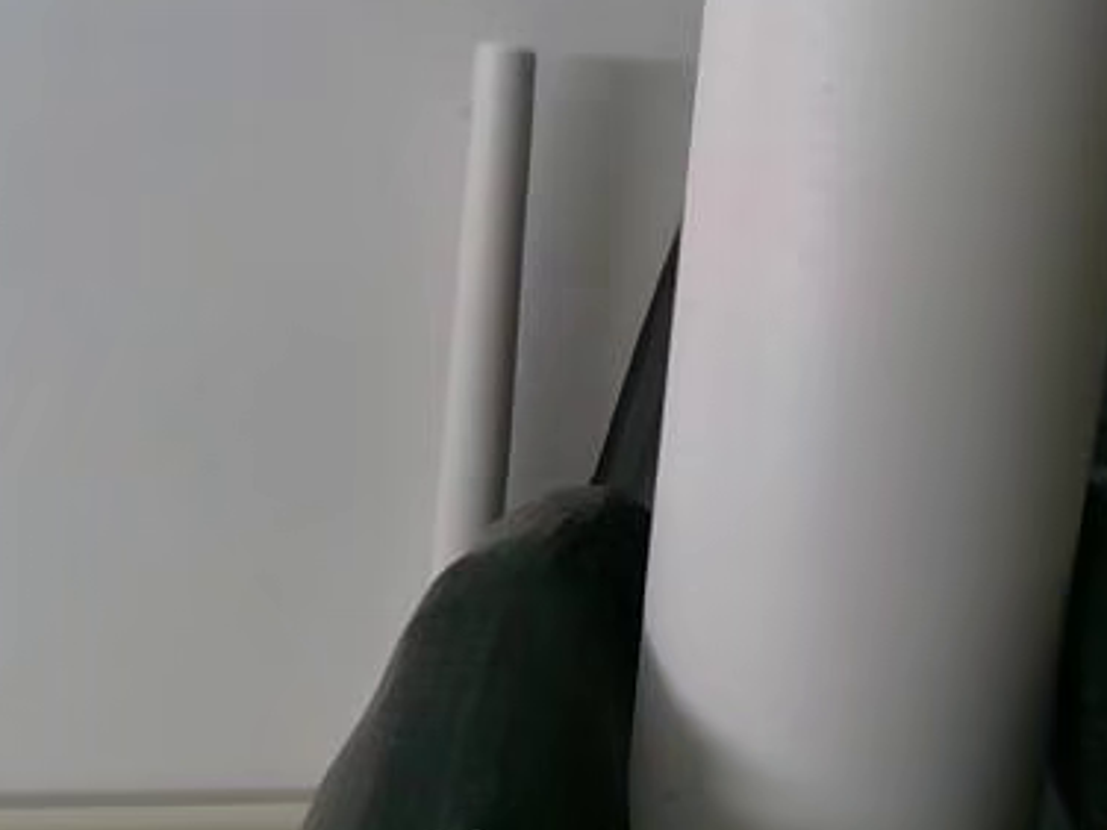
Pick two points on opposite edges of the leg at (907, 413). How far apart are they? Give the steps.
True span ≈ 2.7 cm
Opposite edges: (670, 387), (1095, 434)
Apparent span = √((1095 - 670)² + (434 - 387)²) = 428 px
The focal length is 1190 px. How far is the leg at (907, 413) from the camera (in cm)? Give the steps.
Distance = focal length · true span / apparent span = 1190 · 2.7 / 428 = 7.5 cm
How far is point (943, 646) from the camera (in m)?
0.070
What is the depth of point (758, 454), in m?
0.071
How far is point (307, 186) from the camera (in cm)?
53.6
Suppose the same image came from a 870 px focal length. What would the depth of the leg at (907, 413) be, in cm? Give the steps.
Distance = focal length · true span / apparent span = 870 · 2.7 / 428 = 5.5 cm
